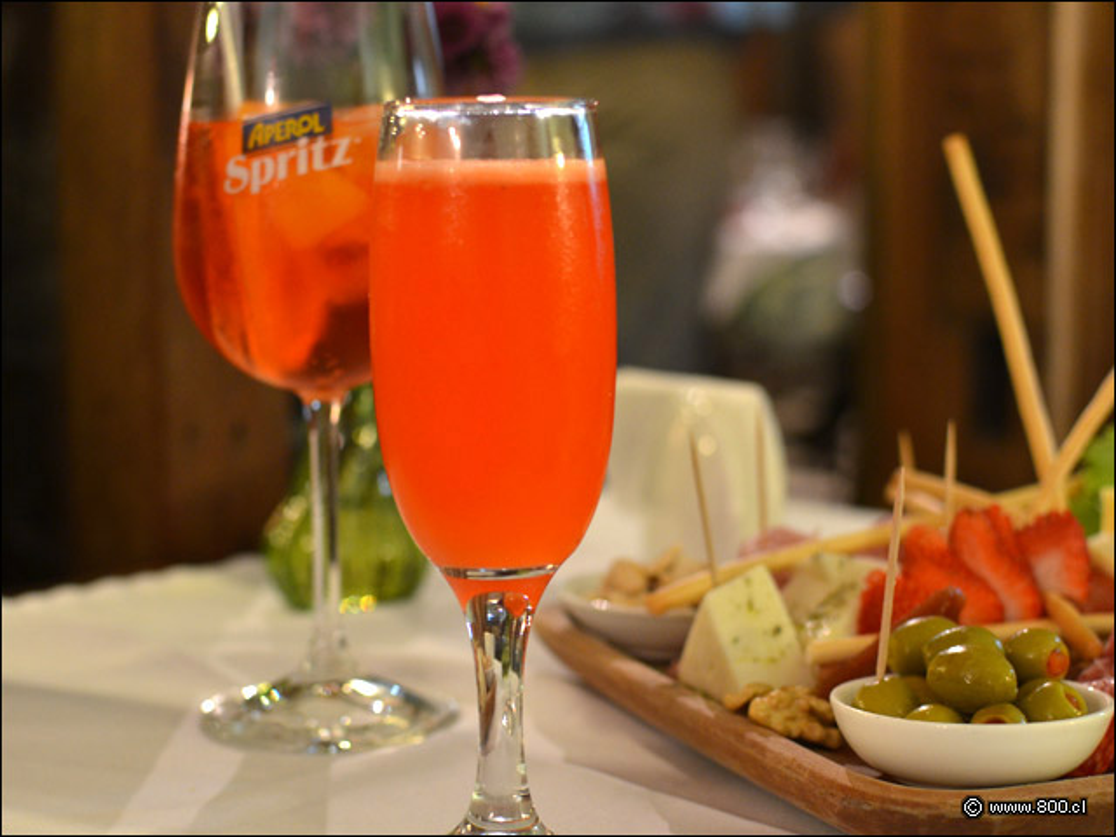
1. How far off is the sliced strawberry seen at (996, 560) from whoever took this picture?
approximately 665 millimetres
2. The wine glass seen at (496, 374) is how far from the camera?
approximately 532 millimetres
3. Need depth of the surface at (632, 691) from the camera.
approximately 678 millimetres
4. For this image, determine the depth of the white ceramic bowl seen at (970, 743).
approximately 573 millimetres
